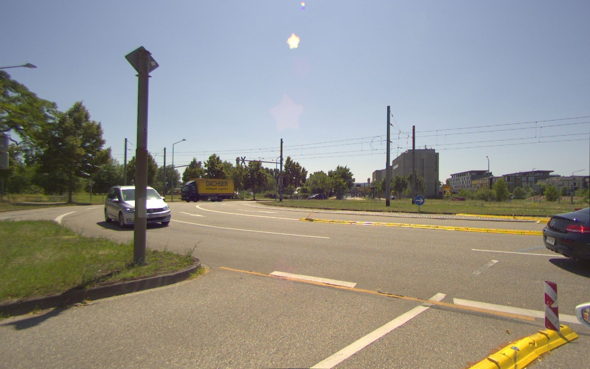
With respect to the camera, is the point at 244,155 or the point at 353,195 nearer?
the point at 353,195

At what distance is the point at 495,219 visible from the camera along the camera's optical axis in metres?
14.5

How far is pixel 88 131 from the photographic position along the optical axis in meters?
34.5

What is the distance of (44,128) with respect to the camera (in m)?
32.3

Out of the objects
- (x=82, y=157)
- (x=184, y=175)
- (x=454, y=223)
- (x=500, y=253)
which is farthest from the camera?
(x=184, y=175)

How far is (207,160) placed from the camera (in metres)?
63.2

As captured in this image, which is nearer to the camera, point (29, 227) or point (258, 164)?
point (29, 227)

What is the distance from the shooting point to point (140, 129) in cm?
539

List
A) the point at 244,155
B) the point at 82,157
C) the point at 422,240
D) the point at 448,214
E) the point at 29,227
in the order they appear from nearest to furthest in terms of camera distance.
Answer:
the point at 422,240 < the point at 29,227 < the point at 448,214 < the point at 82,157 < the point at 244,155

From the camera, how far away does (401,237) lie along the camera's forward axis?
897cm

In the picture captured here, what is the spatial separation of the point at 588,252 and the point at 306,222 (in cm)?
870

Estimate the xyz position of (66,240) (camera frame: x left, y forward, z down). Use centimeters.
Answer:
(544, 713, 122)

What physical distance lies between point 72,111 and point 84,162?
564cm

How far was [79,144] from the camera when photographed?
114 feet

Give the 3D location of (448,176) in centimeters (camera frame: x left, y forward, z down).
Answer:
(-3917, 7826, -255)

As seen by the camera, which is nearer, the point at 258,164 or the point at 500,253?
the point at 500,253

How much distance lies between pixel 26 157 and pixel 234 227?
3723 cm

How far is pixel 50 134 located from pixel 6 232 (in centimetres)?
3052

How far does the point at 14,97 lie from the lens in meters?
31.4

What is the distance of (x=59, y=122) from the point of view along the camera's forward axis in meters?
32.8

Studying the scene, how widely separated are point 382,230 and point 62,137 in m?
36.4

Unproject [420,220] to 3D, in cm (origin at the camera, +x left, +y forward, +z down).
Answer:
(-555, 1357, 145)

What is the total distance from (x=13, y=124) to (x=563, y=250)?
42384 mm
